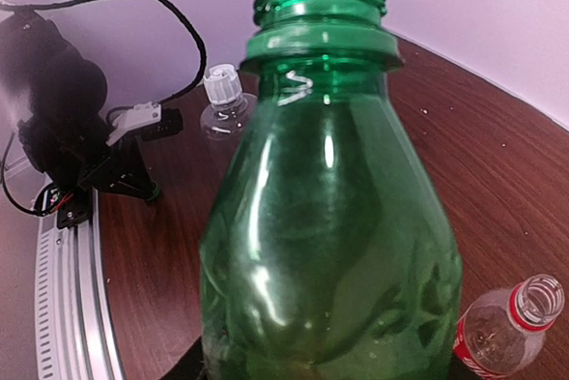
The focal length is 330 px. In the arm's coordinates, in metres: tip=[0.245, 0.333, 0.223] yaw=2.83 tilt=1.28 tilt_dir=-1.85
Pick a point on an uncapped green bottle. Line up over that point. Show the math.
Uncapped green bottle: pixel (324, 242)
Spot straight below the gripper: (319, 327)
Error right in the picture: about 0.007 m
Error up in the picture: about -0.004 m
Picture right, in the arm's axes = (cos(yaw), sin(yaw)) = (cos(2.83), sin(2.83)) = (-0.952, 0.307)
Picture up, in the arm's axes = (-sin(yaw), cos(yaw)) = (-0.307, -0.952)
Move = error right * picture right + error up * picture up = 0.007 * (-0.952, 0.307) + (-0.004) * (-0.307, -0.952) = (-0.005, 0.006) m
Target = tip + move = (0.245, 0.333) + (-0.005, 0.006) = (0.240, 0.339) m
Length of the move = sqrt((-0.005)^2 + 0.006^2) = 0.008 m
Lined up before the move (within 0.02 m)? 0.008 < 0.02, so yes
